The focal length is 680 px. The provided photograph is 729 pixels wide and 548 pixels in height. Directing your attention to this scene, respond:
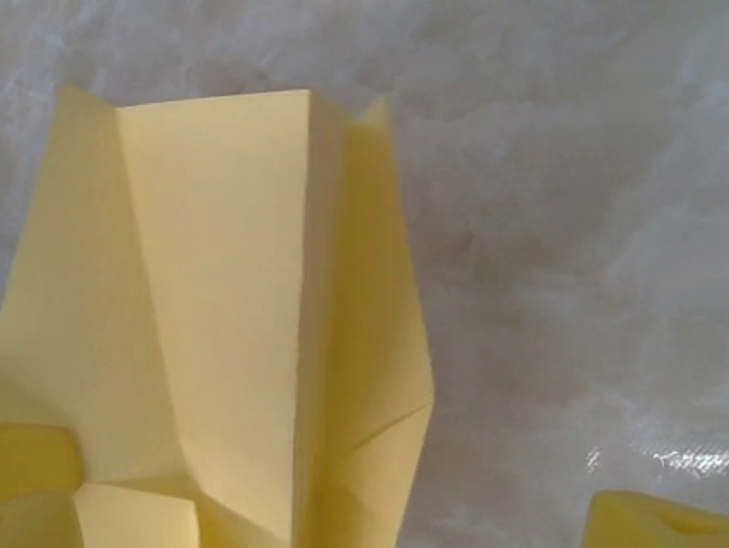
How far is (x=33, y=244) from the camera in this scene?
0.477 feet

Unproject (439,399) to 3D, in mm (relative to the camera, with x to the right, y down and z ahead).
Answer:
(25, 41, 226)

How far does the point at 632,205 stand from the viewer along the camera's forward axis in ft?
0.674

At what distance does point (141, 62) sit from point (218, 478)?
0.269 metres

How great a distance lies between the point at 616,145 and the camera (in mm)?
211

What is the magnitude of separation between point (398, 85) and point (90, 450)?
0.173 m

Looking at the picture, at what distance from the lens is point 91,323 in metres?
0.146

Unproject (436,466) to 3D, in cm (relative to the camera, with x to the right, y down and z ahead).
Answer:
(2.3, 6.3, 22.2)

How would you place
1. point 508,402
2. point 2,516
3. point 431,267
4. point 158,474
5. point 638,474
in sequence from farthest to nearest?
1. point 431,267
2. point 508,402
3. point 638,474
4. point 158,474
5. point 2,516

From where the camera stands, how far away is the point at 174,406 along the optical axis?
0.145m

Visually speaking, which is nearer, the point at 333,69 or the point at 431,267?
the point at 431,267

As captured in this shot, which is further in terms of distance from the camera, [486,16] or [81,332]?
[486,16]

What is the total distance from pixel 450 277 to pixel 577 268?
4.2cm

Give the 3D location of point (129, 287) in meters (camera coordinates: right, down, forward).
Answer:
(-0.052, 0.003, 0.147)

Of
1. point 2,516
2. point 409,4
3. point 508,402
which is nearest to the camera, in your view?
point 2,516

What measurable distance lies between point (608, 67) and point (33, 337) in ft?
0.606

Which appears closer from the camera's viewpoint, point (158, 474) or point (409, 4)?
point (158, 474)

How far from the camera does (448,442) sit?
22.2cm

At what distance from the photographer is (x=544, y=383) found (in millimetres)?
209

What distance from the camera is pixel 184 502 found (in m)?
0.141

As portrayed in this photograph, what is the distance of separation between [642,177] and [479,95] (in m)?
0.064

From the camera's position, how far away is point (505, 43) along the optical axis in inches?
9.35
